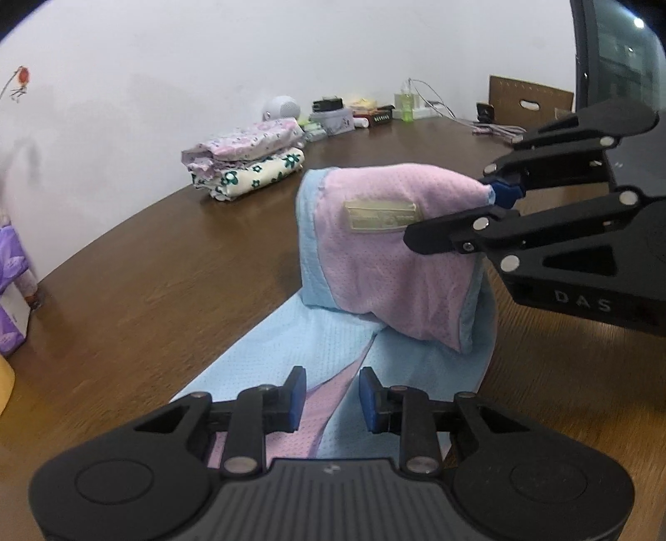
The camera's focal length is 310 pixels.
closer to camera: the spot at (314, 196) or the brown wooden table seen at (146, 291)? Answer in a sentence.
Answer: Looking at the spot at (314, 196) and the brown wooden table seen at (146, 291), what sits nearer the lens is the spot at (314, 196).
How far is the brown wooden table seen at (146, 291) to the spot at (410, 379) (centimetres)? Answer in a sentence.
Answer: The distance of the brown wooden table seen at (146, 291) from the spot at (410, 379) is about 27.6 cm.
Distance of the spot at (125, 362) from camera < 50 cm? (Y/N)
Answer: Y
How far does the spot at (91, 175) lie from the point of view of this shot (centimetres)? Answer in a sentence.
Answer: The distance between the lens and the spot at (91, 175) is 42.0 cm.
